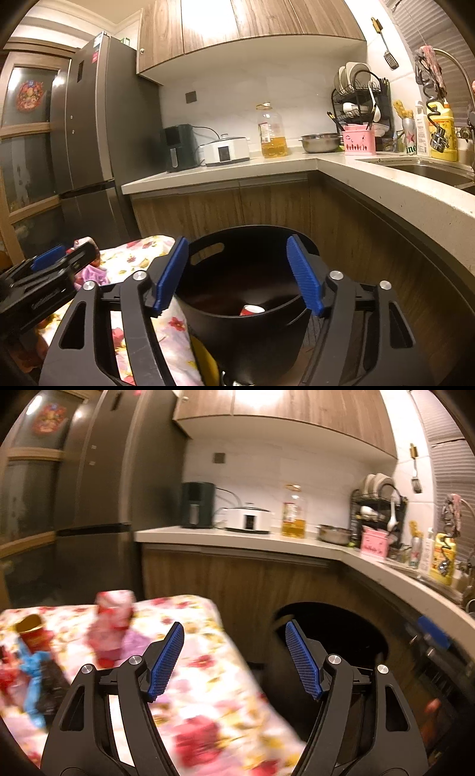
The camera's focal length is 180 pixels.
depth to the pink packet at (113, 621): 215 millimeters
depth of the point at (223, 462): 1130 millimeters
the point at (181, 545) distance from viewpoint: 787 millimeters
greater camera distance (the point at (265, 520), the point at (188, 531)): the point at (265, 520)
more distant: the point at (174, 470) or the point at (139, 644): the point at (174, 470)
